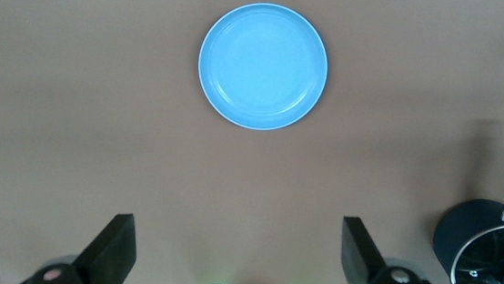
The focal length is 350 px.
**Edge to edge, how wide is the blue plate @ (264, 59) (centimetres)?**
20.2cm

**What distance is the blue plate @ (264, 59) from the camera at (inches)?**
22.2in

